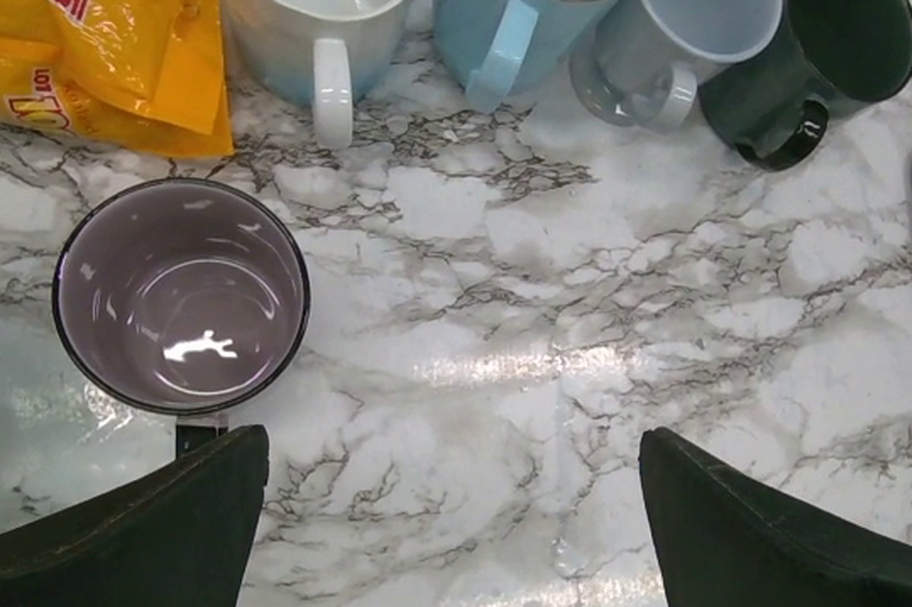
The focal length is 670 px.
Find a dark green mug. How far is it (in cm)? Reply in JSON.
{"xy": [831, 39], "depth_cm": 39.5}
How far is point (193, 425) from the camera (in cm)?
25.0
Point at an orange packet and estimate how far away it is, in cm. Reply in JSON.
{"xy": [87, 31], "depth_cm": 26.6}
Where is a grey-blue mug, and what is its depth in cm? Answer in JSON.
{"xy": [696, 22], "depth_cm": 37.0}
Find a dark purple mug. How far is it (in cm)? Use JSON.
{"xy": [180, 293], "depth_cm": 32.1}
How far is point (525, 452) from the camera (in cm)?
36.6
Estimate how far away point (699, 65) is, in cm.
32.0
